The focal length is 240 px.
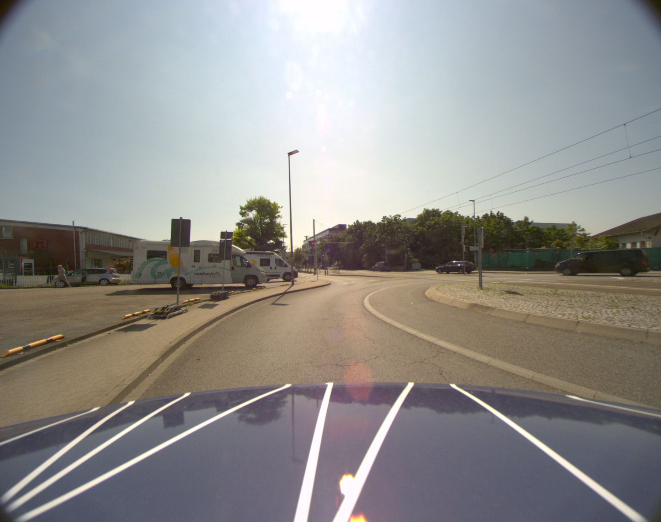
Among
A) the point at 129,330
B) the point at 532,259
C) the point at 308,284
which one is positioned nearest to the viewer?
the point at 129,330

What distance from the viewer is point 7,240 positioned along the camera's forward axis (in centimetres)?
3196

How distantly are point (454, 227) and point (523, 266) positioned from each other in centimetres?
2032

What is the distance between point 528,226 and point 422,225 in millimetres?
29071

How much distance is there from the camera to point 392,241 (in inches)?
1973

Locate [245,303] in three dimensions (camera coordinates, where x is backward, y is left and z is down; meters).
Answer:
(-9.86, 3.51, 1.79)

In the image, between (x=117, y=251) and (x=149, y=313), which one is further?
(x=117, y=251)

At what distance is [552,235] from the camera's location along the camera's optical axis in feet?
184

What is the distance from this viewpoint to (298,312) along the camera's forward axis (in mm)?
8339

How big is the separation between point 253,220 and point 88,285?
77.0 feet

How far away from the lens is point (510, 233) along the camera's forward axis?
1961 inches

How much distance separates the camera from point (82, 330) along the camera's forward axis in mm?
5512

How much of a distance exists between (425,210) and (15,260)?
59913 millimetres

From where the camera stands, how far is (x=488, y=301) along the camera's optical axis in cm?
753

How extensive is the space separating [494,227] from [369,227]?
25002 mm

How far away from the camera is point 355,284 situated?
17.7m

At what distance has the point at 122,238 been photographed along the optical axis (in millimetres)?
43894

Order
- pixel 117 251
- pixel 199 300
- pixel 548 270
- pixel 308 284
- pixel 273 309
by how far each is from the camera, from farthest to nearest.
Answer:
1. pixel 117 251
2. pixel 548 270
3. pixel 308 284
4. pixel 199 300
5. pixel 273 309

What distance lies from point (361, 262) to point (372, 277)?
3951cm

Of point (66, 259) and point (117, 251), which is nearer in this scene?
point (66, 259)

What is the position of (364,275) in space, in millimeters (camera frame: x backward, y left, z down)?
(-29489, -4255, 1814)

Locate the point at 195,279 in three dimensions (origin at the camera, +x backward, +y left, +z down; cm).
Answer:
(-1324, 752, 105)

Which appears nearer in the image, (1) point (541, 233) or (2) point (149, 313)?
(2) point (149, 313)
